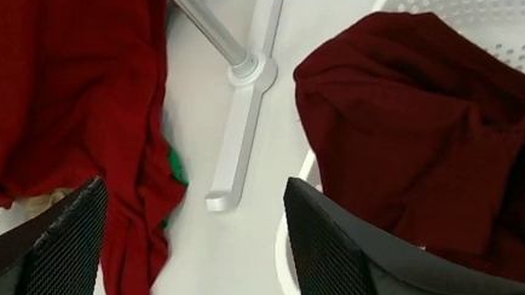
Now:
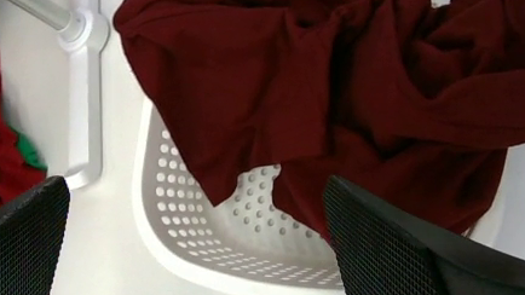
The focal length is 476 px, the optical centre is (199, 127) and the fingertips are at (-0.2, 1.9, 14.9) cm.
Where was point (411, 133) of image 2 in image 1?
out of view
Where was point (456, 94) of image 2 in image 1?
out of view
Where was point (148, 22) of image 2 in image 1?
[328, 83]
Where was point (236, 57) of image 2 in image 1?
[407, 135]
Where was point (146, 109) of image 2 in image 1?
[309, 160]
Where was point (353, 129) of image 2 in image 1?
[522, 240]
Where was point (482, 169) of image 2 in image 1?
out of view
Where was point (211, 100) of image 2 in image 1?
[369, 168]
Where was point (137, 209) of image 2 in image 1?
[279, 248]
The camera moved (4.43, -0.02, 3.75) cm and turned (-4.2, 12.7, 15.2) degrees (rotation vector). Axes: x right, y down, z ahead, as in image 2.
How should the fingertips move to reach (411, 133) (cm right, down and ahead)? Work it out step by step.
In image 1: out of view, so can't triangulate
Estimated depth ≈ 22.7 cm
Right of the camera = (x - centre x) * depth / focal length = (411 - 199) * 22.7 / 476 = 10.1 cm
Down from the camera = (y - centre y) * depth / focal length = (133 - 127) * 22.7 / 476 = 0.3 cm
From the fingertips = (right, down, depth) - fingertips = (10.1, 0.3, 22.7) - (-0.2, 1.9, 14.9) = (10.3, -1.6, 7.8) cm
Between the fingers? no
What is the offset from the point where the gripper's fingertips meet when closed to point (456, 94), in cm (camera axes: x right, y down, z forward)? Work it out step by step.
In image 1: out of view, so can't triangulate
Estimated depth ≈ 21.1 cm
Right of the camera = (x - centre x) * depth / focal length = (456 - 199) * 21.1 / 476 = 11.4 cm
Down from the camera = (y - centre y) * depth / focal length = (94 - 127) * 21.1 / 476 = -1.5 cm
From the fingertips = (right, down, depth) - fingertips = (11.4, -1.5, 21.1) - (-0.2, 1.9, 14.9) = (11.6, -3.4, 6.2) cm
Between the fingers? no
